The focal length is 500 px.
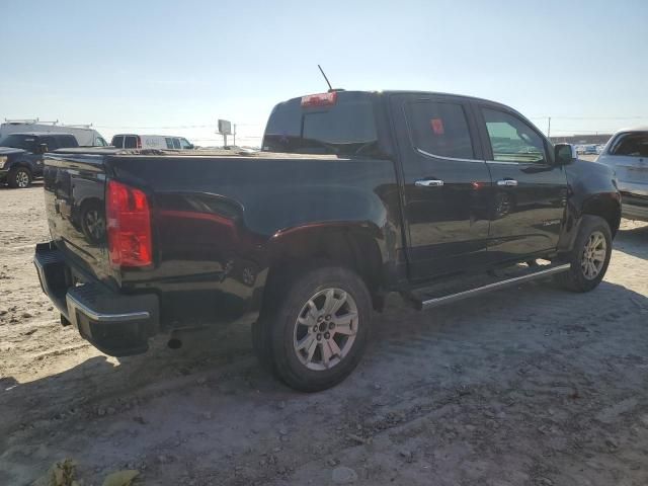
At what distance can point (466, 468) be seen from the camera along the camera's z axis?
2.47 metres

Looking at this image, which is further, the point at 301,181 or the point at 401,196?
the point at 401,196

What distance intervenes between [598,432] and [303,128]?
120 inches

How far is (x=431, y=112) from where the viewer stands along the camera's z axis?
154 inches

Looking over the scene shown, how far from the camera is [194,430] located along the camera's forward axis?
109 inches

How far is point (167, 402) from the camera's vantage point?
10.0ft

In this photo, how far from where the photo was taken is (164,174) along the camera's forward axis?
249 centimetres

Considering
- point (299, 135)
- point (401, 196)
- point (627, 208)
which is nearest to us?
point (401, 196)

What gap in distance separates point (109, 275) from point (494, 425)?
7.40 ft

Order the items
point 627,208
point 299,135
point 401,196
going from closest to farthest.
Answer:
point 401,196
point 299,135
point 627,208

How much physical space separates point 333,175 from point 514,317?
8.32 feet

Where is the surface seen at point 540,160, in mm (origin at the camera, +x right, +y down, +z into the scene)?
(2051, -783, 4766)

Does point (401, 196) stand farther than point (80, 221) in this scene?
Yes

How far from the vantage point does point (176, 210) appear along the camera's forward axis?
2.52 meters

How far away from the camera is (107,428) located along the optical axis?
9.11 ft

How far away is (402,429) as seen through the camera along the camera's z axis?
280 centimetres

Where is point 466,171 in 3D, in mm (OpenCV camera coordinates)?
(1107, -555, 3908)

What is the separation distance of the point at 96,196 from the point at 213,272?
0.72 meters

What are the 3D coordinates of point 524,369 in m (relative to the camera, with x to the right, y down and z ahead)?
(1.42, 0.89, 3.55)

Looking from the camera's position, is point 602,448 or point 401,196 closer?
point 602,448

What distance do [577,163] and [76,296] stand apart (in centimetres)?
472

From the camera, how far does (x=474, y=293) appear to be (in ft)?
13.1

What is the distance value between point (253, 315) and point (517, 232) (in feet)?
8.73
